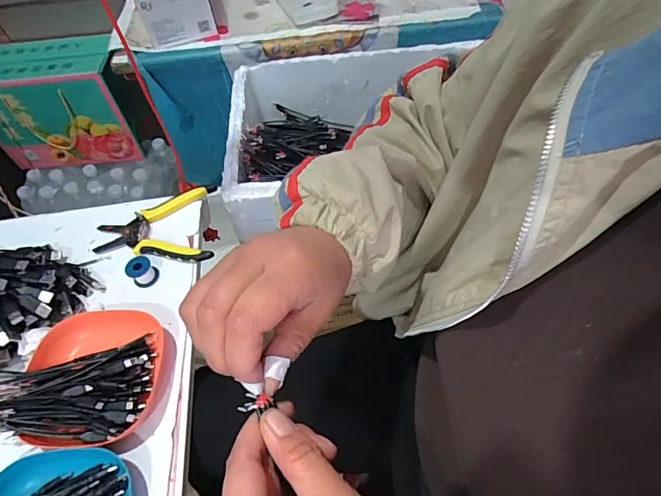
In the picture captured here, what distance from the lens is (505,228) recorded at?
245mm

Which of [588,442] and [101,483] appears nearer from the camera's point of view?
[588,442]

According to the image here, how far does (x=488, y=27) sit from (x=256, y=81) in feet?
1.453

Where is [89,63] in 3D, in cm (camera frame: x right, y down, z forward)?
(-50.1, -38.3, 89.0)

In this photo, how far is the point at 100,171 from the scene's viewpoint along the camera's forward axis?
108.2cm

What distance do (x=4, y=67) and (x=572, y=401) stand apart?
45.80 inches

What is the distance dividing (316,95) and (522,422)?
755mm

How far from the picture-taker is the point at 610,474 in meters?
0.186

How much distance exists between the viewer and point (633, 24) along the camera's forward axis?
0.655 ft

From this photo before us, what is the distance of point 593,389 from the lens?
0.198 metres

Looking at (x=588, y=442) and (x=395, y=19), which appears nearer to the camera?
(x=588, y=442)

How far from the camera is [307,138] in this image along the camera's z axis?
683 millimetres

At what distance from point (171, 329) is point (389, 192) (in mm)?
306

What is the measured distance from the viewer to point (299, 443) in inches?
8.16

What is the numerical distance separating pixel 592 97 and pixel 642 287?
0.282ft

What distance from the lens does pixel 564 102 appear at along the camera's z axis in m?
0.197

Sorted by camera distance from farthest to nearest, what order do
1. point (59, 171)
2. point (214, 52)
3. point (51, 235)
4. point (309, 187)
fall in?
point (59, 171), point (214, 52), point (51, 235), point (309, 187)

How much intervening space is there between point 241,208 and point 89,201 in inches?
24.19

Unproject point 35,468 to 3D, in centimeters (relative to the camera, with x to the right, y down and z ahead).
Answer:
(-26.9, 20.0, 38.0)

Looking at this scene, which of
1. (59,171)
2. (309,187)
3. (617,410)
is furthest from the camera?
(59,171)

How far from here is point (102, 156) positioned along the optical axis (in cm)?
104.9

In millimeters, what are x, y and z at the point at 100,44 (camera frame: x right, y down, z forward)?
(-498, -439, 929)
